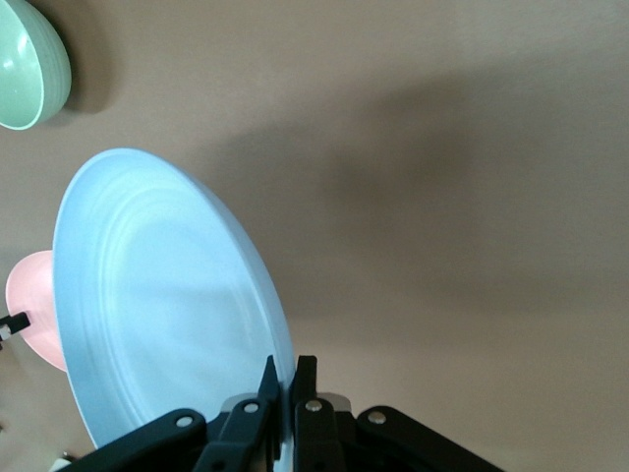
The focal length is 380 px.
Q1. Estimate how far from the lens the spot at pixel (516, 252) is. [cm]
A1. Looks like 30.9 centimetres.

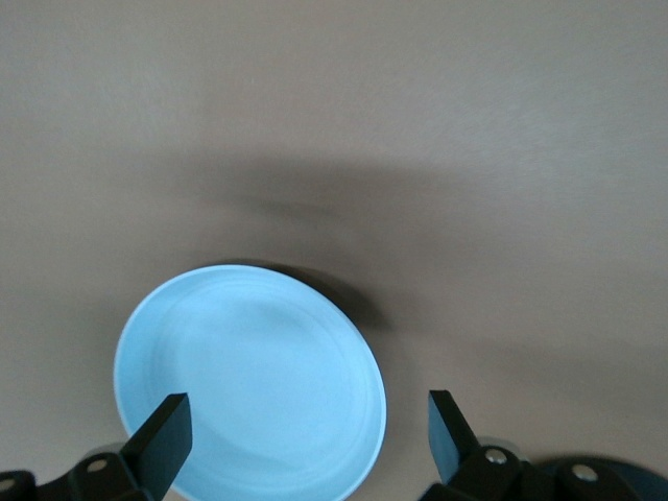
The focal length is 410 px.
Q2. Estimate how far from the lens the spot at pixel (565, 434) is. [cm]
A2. Looks like 26.9 centimetres.

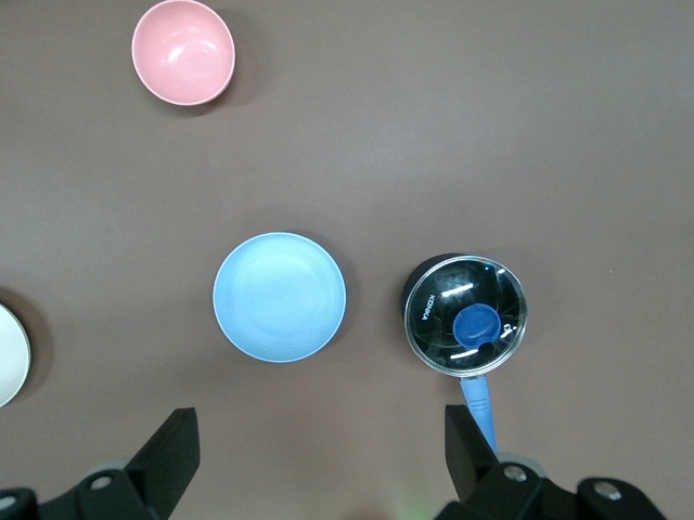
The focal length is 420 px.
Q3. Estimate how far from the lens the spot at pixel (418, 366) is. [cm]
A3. Looks like 67.2 centimetres.

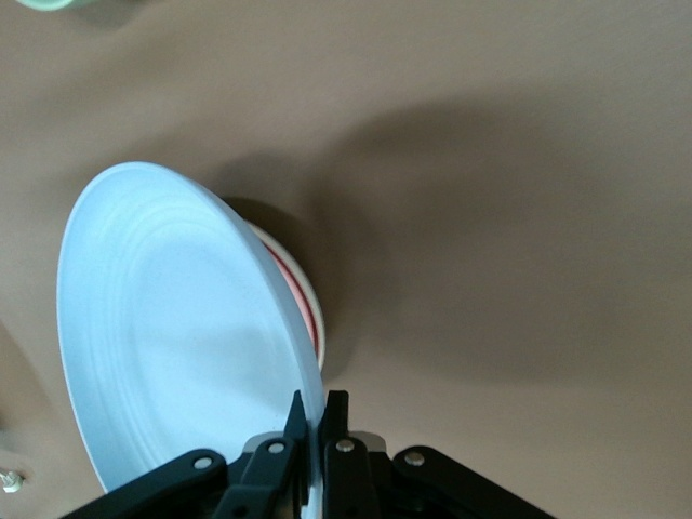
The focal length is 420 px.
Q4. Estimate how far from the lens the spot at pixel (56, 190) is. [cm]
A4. Looks like 42.5 centimetres.

